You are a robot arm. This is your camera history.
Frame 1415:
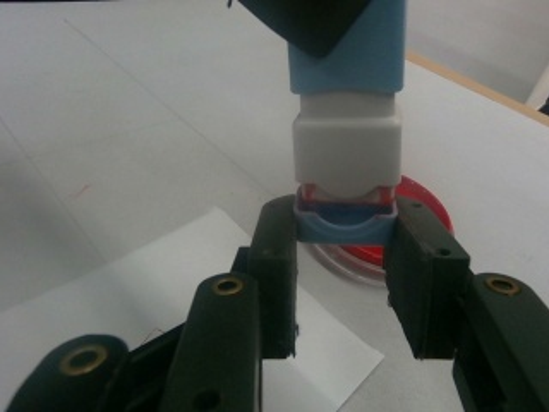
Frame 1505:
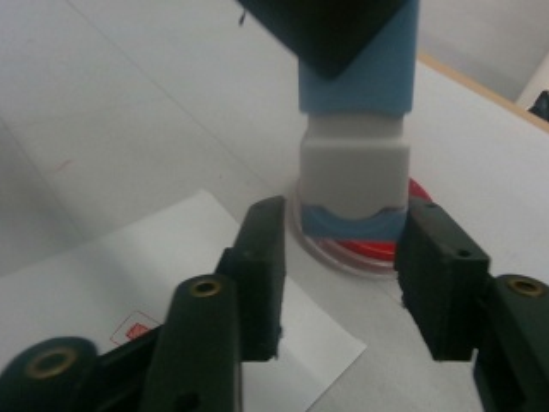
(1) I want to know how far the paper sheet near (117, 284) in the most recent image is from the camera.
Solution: ~14.8 cm
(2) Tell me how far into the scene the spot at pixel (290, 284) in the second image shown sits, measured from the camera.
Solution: ~16.2 cm
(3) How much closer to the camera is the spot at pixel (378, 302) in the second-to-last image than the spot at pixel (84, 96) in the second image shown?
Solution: 7.0 cm
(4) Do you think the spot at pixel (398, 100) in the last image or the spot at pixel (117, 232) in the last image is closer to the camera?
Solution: The spot at pixel (398, 100) in the last image
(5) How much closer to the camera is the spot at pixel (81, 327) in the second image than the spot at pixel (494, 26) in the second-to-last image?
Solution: 127.9 cm
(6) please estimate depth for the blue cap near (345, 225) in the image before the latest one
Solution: ~8.8 cm
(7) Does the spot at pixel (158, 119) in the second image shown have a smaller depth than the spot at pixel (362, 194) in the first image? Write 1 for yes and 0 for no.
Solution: 0
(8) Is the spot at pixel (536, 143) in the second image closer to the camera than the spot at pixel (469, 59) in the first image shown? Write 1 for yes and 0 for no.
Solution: 1
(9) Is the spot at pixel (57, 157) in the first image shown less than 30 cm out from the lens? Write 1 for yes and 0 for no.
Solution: 1
